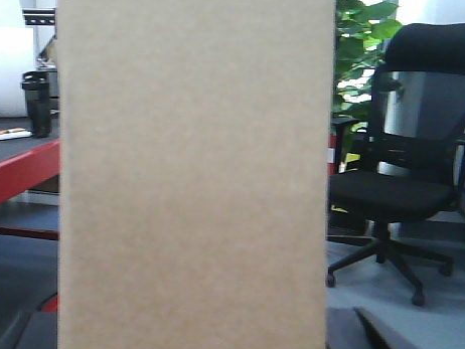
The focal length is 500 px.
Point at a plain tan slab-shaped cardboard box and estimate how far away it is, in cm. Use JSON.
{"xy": [196, 82], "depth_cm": 8.5}
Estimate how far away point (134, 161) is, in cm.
8.5
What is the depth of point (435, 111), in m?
2.516
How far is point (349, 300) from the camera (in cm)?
219.4
